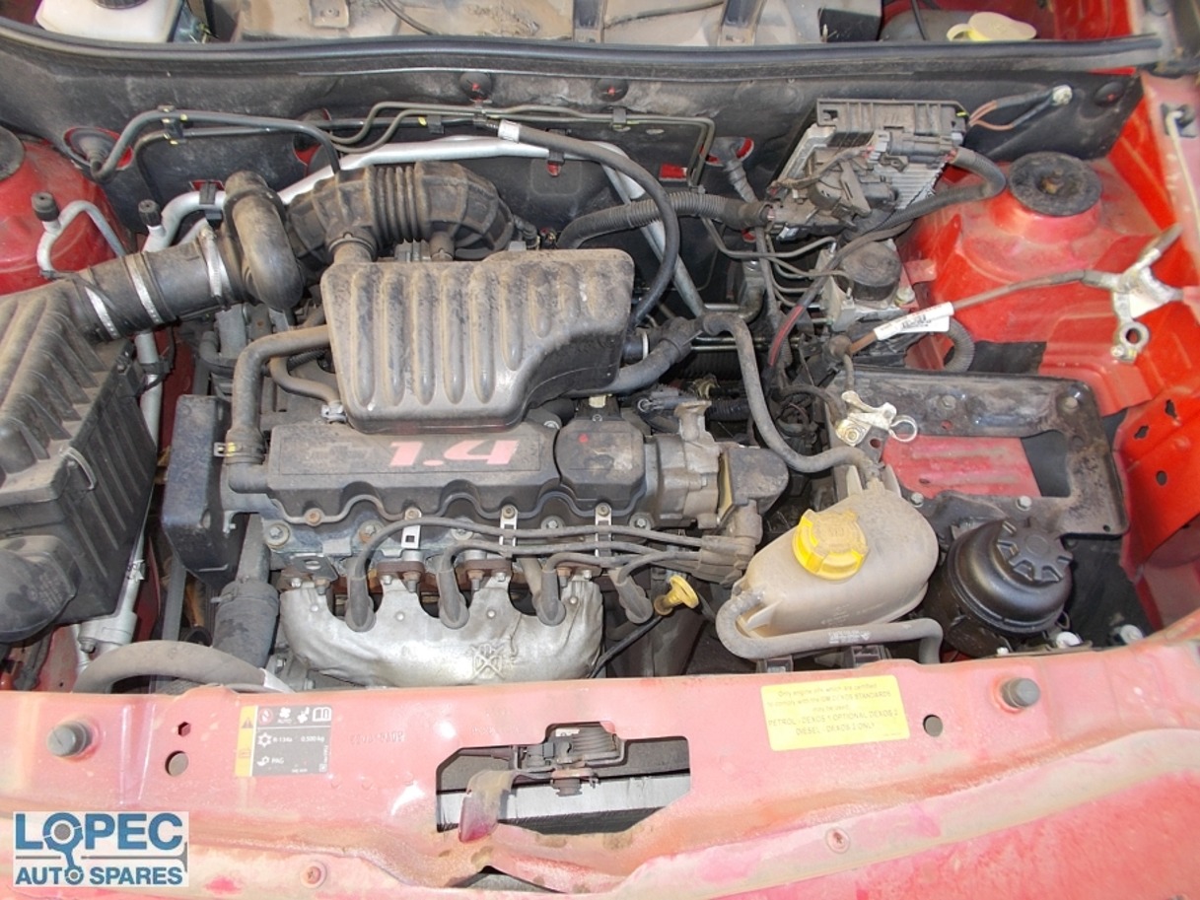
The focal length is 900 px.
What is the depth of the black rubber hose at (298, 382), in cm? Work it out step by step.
Endpoints: (269, 360), (337, 404)
Real size ≈ 7.6 cm
Size in pixels = √((337 - 269)² + (404 - 360)²) = 81 px
Distance = focal length · real size / size in pixels = 900 · 7.6 / 81 = 84.4 cm
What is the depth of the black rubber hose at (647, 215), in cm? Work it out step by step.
Endpoints: (562, 230), (770, 207)
Real size ≈ 23.0 cm
Size in pixels = √((770 - 562)² + (230 - 207)²) = 209 px
Distance = focal length · real size / size in pixels = 900 · 23.0 / 209 = 99.0 cm
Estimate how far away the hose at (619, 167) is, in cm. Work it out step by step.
Endpoints: (500, 120), (642, 321)
Real size ≈ 24.6 cm
Size in pixels = √((642 - 500)² + (321 - 120)²) = 246 px
Distance = focal length · real size / size in pixels = 900 · 24.6 / 246 = 90.0 cm
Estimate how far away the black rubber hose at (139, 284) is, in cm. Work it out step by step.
Endpoints: (76, 315), (231, 266)
Real size ≈ 15.6 cm
Size in pixels = √((231 - 76)² + (315 - 266)²) = 163 px
Distance = focal length · real size / size in pixels = 900 · 15.6 / 163 = 86.1 cm
